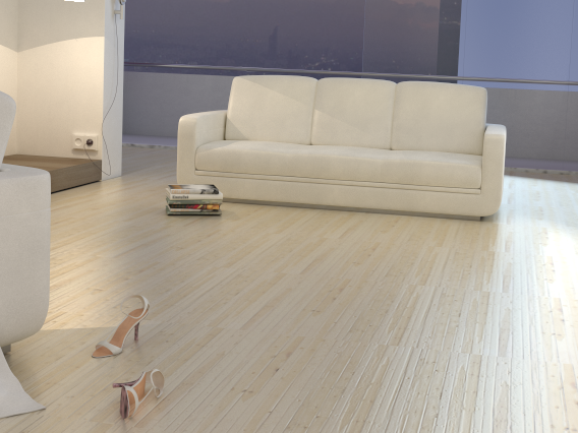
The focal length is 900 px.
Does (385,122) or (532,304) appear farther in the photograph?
(385,122)

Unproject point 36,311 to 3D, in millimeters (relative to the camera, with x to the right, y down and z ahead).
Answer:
(-773, 289, 2831)

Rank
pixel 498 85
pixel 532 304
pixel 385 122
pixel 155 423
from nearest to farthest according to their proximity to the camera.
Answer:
1. pixel 155 423
2. pixel 532 304
3. pixel 385 122
4. pixel 498 85

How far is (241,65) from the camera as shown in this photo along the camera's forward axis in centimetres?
1402

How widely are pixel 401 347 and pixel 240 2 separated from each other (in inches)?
450

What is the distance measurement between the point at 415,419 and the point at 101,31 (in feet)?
16.3

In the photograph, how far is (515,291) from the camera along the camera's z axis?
12.8 ft

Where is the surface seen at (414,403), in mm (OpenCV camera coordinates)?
(357, 527, 2589)

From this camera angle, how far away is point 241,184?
602 centimetres

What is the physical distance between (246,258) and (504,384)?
1.86 metres

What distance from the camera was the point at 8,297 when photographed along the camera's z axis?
2725mm

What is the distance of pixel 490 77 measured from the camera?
28.1 feet

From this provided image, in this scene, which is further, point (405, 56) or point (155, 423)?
point (405, 56)

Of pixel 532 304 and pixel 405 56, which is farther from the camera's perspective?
pixel 405 56

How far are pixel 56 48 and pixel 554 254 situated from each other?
13.3 feet

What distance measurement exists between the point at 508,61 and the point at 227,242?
4.76 meters

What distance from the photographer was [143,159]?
27.8 feet

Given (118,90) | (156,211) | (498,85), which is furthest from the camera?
(498,85)

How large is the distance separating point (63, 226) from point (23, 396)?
2.64 meters

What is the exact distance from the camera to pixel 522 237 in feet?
17.0

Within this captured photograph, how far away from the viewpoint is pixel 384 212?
5.84 m

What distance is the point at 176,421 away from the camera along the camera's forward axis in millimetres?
2415

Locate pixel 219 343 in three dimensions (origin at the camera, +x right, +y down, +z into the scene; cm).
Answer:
(-23, 42, 308)
